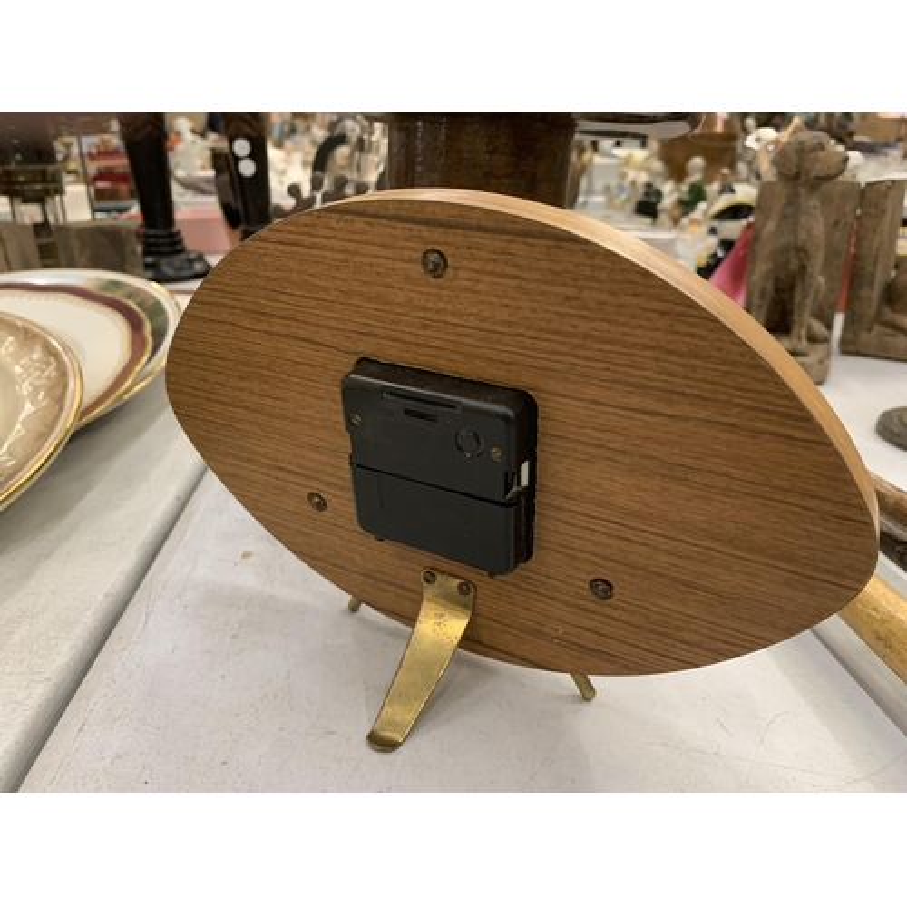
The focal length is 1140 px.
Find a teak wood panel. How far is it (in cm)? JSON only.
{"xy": [614, 429], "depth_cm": 34.2}
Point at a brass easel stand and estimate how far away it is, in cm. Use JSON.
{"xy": [430, 657], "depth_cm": 38.5}
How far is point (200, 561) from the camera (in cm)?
44.6
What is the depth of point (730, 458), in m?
0.33
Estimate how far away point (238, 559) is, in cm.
44.8
